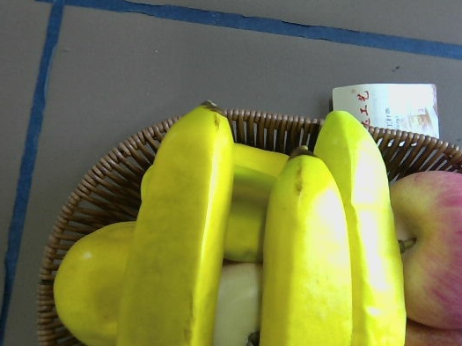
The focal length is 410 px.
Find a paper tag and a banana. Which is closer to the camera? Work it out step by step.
Paper tag: pixel (387, 106), depth ≈ 27.2 cm
Banana: pixel (172, 276), depth ≈ 17.0 cm
Depths: 17.0 < 27.2
Closer: banana
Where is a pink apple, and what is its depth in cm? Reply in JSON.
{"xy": [456, 223], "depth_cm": 19.3}
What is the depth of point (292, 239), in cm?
17.5
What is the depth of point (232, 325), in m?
0.201
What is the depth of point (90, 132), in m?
0.287
